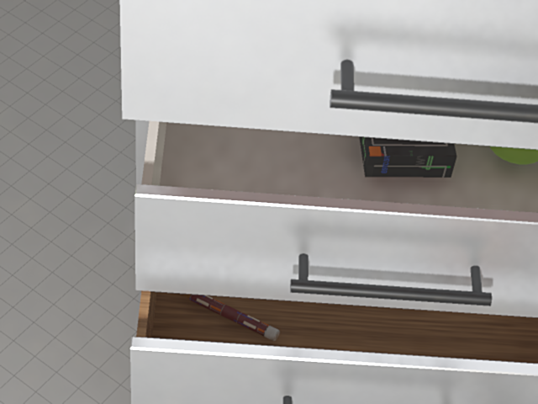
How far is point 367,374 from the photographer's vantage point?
105.3cm

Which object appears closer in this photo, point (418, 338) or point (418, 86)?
point (418, 86)

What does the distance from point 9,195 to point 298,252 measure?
1.388 feet

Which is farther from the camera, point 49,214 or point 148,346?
point 49,214

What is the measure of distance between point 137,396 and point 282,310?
0.192 meters

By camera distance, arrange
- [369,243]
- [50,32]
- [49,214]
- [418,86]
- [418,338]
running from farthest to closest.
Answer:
[50,32] → [49,214] → [418,338] → [369,243] → [418,86]

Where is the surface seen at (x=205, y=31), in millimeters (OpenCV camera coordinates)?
(-37, -100, 734)

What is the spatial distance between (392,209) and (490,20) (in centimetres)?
27.1

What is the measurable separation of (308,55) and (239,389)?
16.37 inches

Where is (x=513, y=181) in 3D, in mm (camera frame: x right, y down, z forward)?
(226, -19, 1161)

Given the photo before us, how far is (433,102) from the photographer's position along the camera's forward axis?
72.8 cm

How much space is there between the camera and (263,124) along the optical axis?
793 mm

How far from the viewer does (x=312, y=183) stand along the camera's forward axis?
1.141 metres

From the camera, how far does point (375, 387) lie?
1.068 meters

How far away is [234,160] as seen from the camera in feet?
3.778

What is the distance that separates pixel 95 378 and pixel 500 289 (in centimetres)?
39.0

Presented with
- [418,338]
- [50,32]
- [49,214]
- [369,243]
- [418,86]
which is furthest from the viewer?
[50,32]

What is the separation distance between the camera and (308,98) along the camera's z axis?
0.774 m

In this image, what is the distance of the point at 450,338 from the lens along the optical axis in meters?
1.211

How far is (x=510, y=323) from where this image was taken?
1.228 meters

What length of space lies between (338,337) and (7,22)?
574mm

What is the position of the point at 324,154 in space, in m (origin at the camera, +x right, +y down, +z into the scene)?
(0.052, -0.044, 1.165)

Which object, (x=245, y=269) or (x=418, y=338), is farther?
(x=418, y=338)
